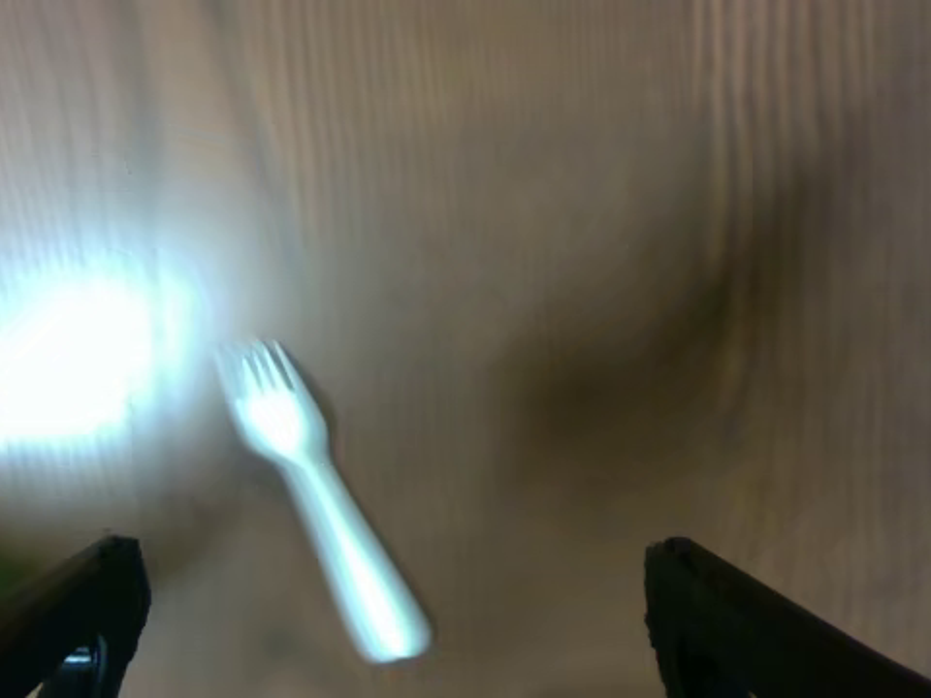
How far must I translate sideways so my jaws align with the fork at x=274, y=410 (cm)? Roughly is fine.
5 cm left or so.

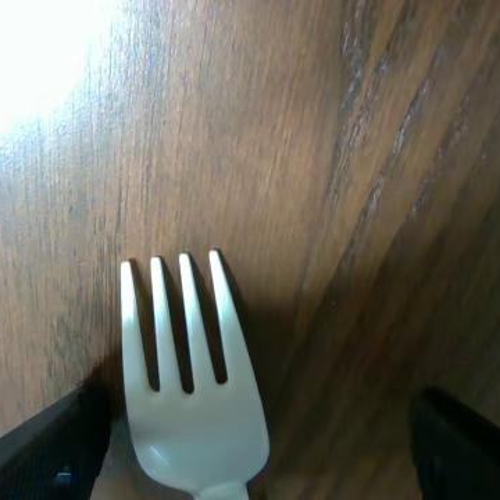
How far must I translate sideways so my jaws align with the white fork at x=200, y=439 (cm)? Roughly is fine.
1 cm left or so.

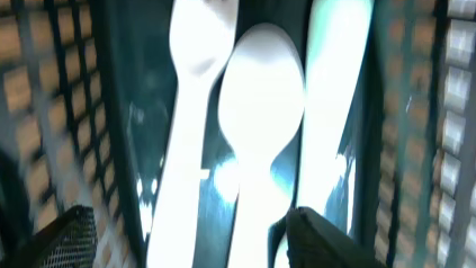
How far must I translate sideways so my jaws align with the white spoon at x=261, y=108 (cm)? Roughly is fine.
3 cm right or so.

